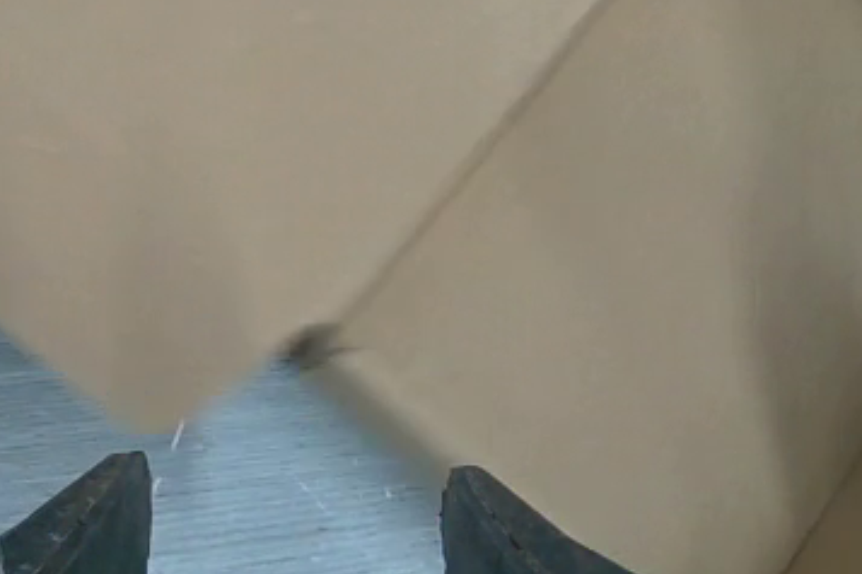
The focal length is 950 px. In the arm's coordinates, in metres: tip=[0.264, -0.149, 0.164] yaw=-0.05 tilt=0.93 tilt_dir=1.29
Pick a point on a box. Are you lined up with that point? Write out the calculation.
Box: pixel (624, 114)
Where the gripper would land, going straight down: (145, 422)
Offset right in the image ≈ 0.165 m
Offset up in the image ≈ 0.108 m
Image right, in the arm's axes = (cos(yaw), sin(yaw)) = (cos(-0.05), sin(-0.05)) = (0.999, -0.050)
Image up, in the arm's axes = (-sin(yaw), cos(yaw)) = (0.050, 0.999)
Move = offset right × image right + offset up × image up = 0.165 × (0.999, -0.050) + 0.108 × (0.050, 0.999) = (0.170, 0.100) m
Goal = tip + move = (0.264, -0.149) + (0.170, 0.100) = (0.434, -0.049) m
Length of the move = √(0.170² + 0.100²) = 0.197 m
Lined up (within 0.02 m)? 0.197 ≥ 0.02, so no
